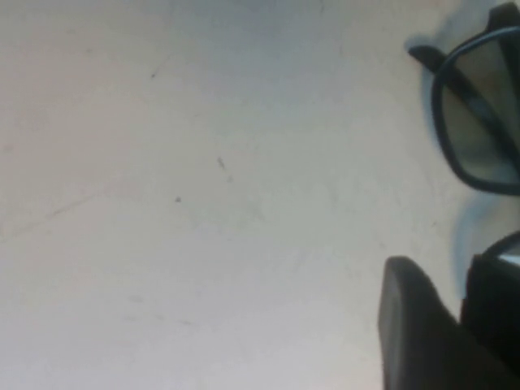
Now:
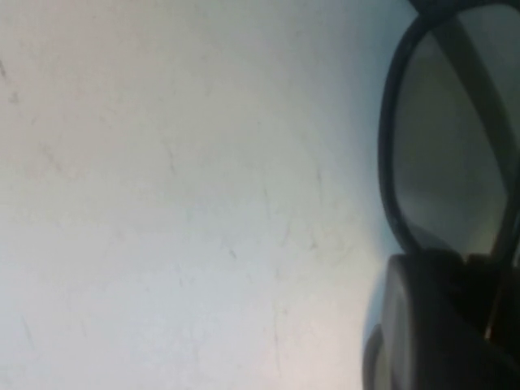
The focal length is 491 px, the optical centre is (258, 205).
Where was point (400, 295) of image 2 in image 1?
on the gripper
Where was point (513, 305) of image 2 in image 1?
on the gripper
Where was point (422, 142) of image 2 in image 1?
[476, 149]
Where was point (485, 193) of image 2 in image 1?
out of view
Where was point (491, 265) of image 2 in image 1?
on the gripper
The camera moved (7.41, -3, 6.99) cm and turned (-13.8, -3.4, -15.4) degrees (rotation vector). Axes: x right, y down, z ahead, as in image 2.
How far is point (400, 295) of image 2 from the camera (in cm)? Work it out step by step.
Match in image 1: it moves with the camera, so can't triangulate
Estimated depth: about 10.1 cm
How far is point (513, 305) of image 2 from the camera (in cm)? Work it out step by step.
Match in image 1: it moves with the camera, so can't triangulate
Estimated depth: about 9.8 cm
